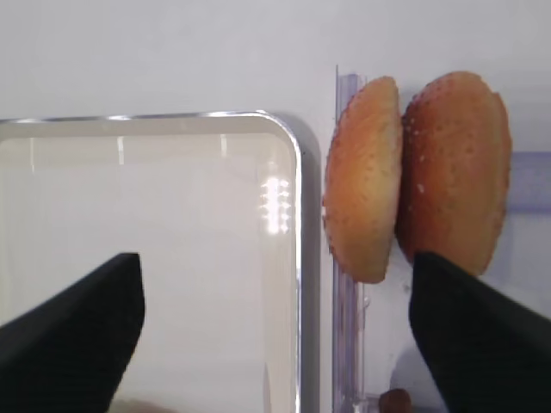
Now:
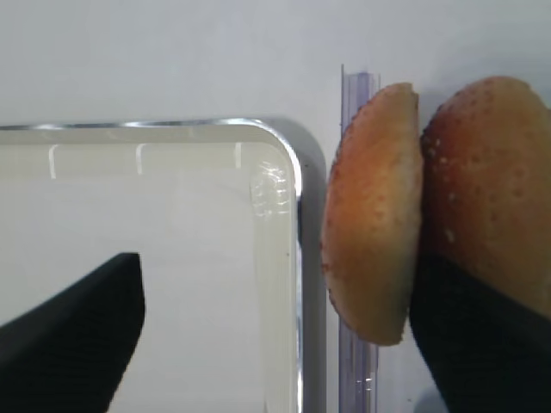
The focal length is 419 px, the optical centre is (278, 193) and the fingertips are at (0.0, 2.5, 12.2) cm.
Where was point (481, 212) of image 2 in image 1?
[444, 166]
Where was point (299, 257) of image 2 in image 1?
[298, 230]
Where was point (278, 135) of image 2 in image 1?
[281, 124]
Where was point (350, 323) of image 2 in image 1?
[346, 262]
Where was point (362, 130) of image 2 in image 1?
[357, 109]
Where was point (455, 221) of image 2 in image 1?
[424, 177]
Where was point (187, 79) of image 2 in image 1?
[197, 77]
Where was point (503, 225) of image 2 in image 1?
[459, 175]
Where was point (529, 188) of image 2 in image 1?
[477, 146]
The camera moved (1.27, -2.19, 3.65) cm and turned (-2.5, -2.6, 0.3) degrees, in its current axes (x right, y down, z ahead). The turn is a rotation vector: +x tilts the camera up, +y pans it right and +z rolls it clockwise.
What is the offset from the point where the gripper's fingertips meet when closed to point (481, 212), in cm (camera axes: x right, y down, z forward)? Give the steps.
Match in image 1: (444, 166)
Lens distortion: small
With the camera's turn undone = (444, 166) rotated by (2.5, 2.6, -0.3) degrees = (467, 146)
Disparity in y = 146 - 212 = -66 px
Pixels from centre = 146 - 193 = -47 px
Depth = (focal length * move down - pixels from centre * move ahead) / disparity = (419 * (-2.19) - (-47) * 3.65) / (-66) = (-917.61 - (-171.55)) / (-66) = -746.06 / (-66) = 11.3 cm
Right of the camera = (x - centre x) * depth / focal length = (481 - 278) * 11.3 / 419 = 5.5 cm
Down from the camera = (y - centre y) * depth / focal length = (212 - 193) * 11.3 / 419 = 0.5 cm
Offset = (right, down, depth) - fingertips = (5.5, 0.5, 11.3) - (0.0, 2.5, 12.2) = (5.5, -2.0, -0.9) cm
Between the fingers? no
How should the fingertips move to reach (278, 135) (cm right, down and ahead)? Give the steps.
Match in image 1: (281, 124)
Lens distortion: small
With the camera's turn undone = (281, 124) rotated by (2.5, 2.6, -0.3) degrees = (300, 105)
Disparity in y = 105 - 135 = -30 px
Pixels from centre = 105 - 193 = -88 px
Depth = (focal length * move down - pixels from centre * move ahead) / disparity = (419 * (-2.19) - (-88) * 3.65) / (-30) = (-917.61 - (-321.2)) / (-30) = -596.41 / (-30) = 19.9 cm
Right of the camera = (x - centre x) * depth / focal length = (278 - 278) * 19.9 / 419 = 0.0 cm
Down from the camera = (y - centre y) * depth / focal length = (135 - 193) * 19.9 / 419 = -2.8 cm
Offset = (right, down, depth) - fingertips = (0.0, -2.8, 19.9) - (0.0, 2.5, 12.2) = (0.0, -5.3, 7.7) cm
Between the fingers? no
